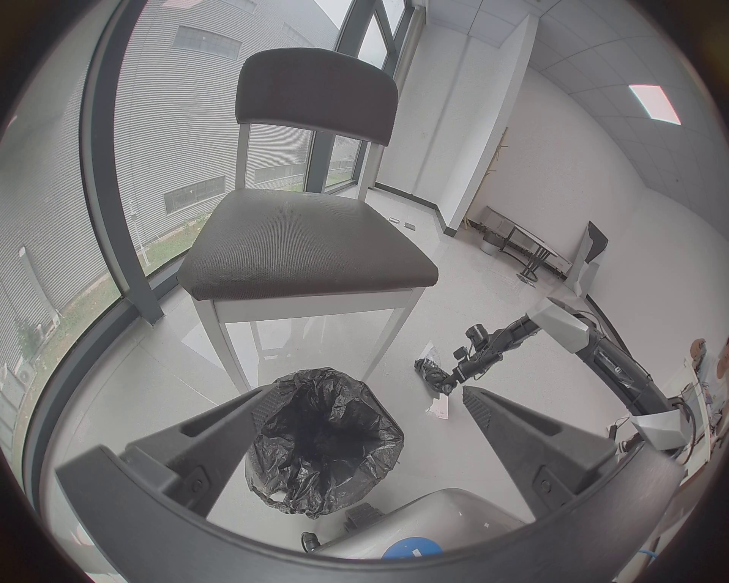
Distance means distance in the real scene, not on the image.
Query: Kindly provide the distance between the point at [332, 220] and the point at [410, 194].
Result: 3.046 m
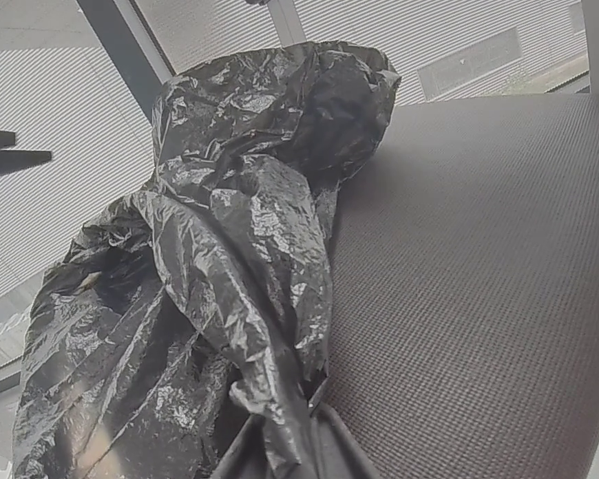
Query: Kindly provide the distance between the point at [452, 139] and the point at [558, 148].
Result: 0.072 m
